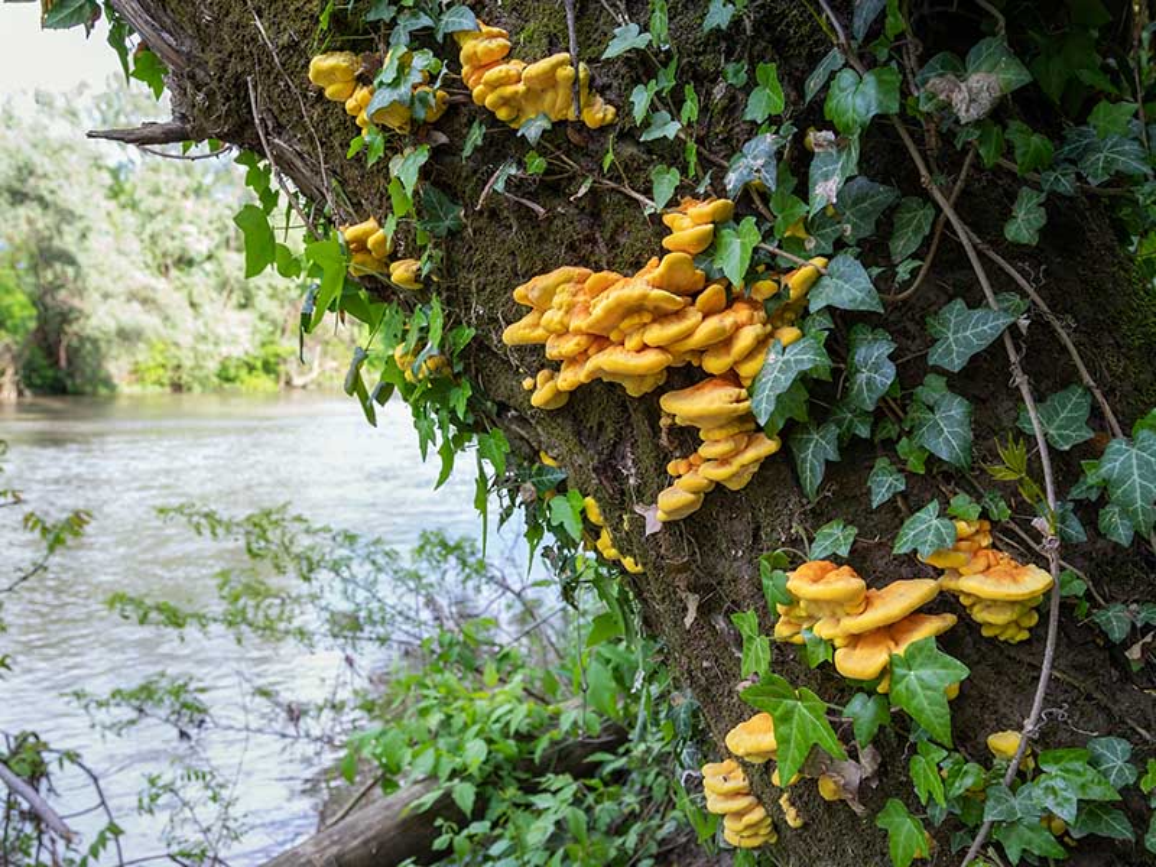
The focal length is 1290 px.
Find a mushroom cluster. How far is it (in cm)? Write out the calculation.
Pixel: (666, 341)
Endpoints: (551, 272), (779, 442)
Apparent size = sqrt((779 - 551)^2 + (442 - 272)^2) = 284 px
Real size: about 29.8 cm
Distance = focal length * real size / apparent size = 1290 * 29.8 / 284 = 135.4 cm
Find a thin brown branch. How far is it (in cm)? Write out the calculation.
Pixel: (146, 133)
Endpoints: (85, 136), (191, 132)
Apparent size = sqrt((191 - 85)^2 + (136 - 132)^2) = 106 px
Real size: about 14.7 cm
Distance = focal length * real size / apparent size = 1290 * 14.7 / 106 = 178.9 cm
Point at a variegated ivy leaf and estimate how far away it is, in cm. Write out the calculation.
Pixel: (964, 333)
Endpoints: (928, 353), (1010, 309)
Apparent size = sqrt((1010 - 928)^2 + (353 - 309)^2) = 93 px
Real size: about 9.5 cm
Distance = focal length * real size / apparent size = 1290 * 9.5 / 93 = 131.8 cm
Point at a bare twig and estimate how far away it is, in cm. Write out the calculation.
Pixel: (273, 162)
Endpoints: (246, 77), (315, 237)
Apparent size = sqrt((315 - 246)^2 + (237 - 77)^2) = 174 px
Real size: about 23.8 cm
Distance = focal length * real size / apparent size = 1290 * 23.8 / 174 = 176.4 cm
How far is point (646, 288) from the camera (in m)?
1.32
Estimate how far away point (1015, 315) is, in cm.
130.7
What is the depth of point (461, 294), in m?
1.56
